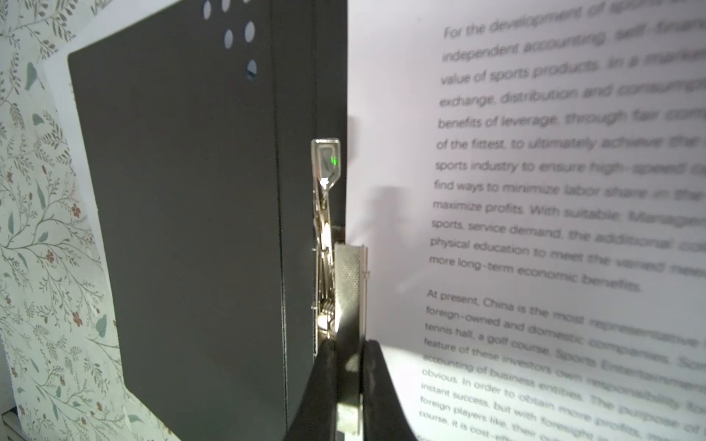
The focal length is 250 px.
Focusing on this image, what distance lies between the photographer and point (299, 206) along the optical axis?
4.66 inches

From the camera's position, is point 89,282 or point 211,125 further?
point 89,282

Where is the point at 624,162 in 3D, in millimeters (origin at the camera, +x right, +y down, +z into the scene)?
(88, -16, 79)

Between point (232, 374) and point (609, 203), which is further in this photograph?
point (232, 374)

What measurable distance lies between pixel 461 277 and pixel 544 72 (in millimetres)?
75

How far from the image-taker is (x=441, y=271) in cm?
10.5

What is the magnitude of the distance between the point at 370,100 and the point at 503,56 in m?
0.049

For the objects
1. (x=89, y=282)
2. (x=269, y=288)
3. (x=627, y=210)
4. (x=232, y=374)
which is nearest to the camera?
(x=627, y=210)

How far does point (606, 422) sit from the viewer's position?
0.309 feet

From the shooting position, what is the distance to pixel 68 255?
26.7 centimetres

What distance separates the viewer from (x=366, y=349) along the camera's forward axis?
0.275ft

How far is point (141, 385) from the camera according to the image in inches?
8.72

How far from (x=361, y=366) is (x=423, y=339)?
0.045 m

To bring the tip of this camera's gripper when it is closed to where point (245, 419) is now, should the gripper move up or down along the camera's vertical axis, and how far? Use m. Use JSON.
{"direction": "down", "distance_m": 0.073}

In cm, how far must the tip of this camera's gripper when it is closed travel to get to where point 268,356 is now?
7.2

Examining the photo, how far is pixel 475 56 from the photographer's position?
0.089 meters

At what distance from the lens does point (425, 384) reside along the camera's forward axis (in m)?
0.120

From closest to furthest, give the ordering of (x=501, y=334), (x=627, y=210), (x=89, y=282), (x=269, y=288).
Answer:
(x=627, y=210), (x=501, y=334), (x=269, y=288), (x=89, y=282)

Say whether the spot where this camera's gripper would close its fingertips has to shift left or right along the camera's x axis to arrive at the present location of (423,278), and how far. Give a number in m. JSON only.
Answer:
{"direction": "right", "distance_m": 0.033}

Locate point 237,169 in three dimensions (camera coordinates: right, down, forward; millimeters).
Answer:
(-61, -22, 131)

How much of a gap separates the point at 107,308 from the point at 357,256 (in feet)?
1.036

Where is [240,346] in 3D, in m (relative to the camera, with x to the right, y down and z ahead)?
(-0.068, 0.075, 0.151)

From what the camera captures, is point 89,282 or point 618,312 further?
point 89,282

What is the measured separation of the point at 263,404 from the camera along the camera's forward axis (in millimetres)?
150

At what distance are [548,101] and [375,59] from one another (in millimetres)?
64

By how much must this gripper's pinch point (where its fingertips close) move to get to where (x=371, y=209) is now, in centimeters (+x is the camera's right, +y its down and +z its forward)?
(1.0, -5.3, 1.6)

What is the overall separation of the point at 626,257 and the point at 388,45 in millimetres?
109
